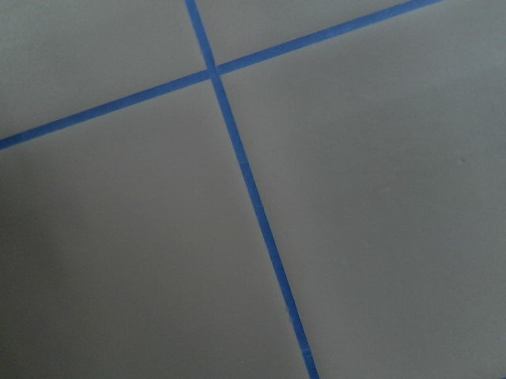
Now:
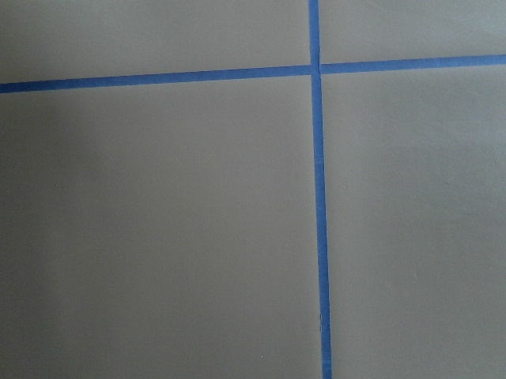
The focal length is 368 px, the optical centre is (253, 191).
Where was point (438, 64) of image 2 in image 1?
[332, 33]
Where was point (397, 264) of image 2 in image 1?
[346, 240]
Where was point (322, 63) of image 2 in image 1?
[217, 64]
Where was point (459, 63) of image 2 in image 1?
[352, 27]
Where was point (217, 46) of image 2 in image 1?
[111, 75]
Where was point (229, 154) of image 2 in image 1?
[154, 178]
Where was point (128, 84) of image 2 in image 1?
[36, 137]
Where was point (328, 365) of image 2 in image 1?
[307, 353]
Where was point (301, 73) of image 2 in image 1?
[200, 79]
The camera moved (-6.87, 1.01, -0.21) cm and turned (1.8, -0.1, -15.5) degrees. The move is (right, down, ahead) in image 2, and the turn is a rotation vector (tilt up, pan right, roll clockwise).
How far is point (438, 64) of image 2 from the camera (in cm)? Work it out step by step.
In image 1: (332, 33)
Lens distortion: small
Without the rotation = (332, 33) rotated by (-1.8, 0.1, 15.5) degrees = (369, 73)
Disparity in x = 369 - 438 = -69 px
Pixels from centre = 369 - 253 = 116 px
Depth = (focal length * move right - pixels from centre * move ahead) / disparity = (368 * (-6.87) - 116 * (-0.21)) / (-69) = (-2528.16 - (-24.36)) / (-69) = -2503.8 / (-69) = 36.3 cm
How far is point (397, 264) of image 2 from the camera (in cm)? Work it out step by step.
In image 1: (346, 240)
Lens distortion: small
Without the rotation = (346, 240) rotated by (-1.8, 0.1, 15.5) degrees = (329, 275)
Disparity in x = 329 - 397 = -68 px
Pixels from centre = 329 - 253 = 76 px
Depth = (focal length * move right - pixels from centre * move ahead) / disparity = (368 * (-6.87) - 76 * (-0.21)) / (-68) = (-2528.16 - (-15.96)) / (-68) = -2512.2 / (-68) = 36.9 cm
